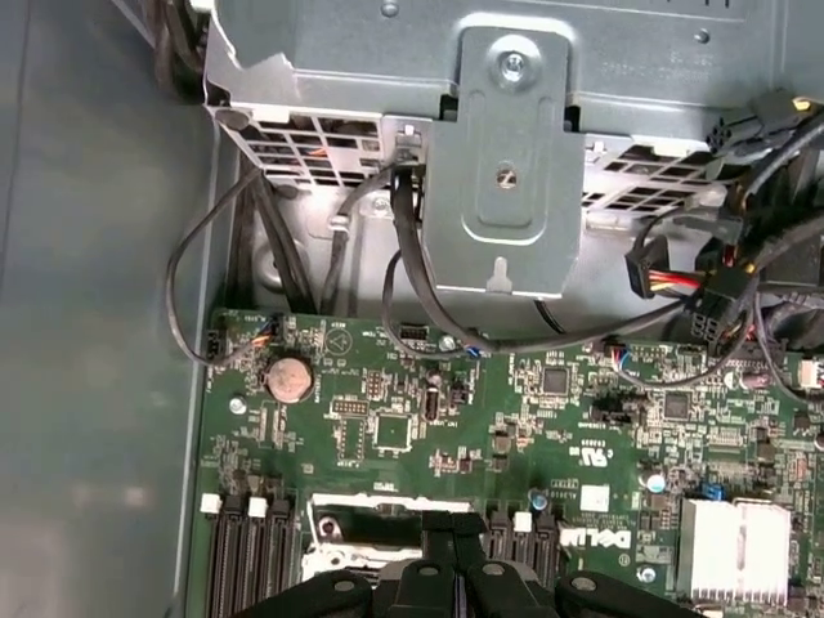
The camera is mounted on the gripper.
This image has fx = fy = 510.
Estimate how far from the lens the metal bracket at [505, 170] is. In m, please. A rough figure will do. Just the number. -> 0.16
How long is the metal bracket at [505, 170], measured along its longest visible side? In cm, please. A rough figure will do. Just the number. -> 8
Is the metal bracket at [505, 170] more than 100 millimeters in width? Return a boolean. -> false
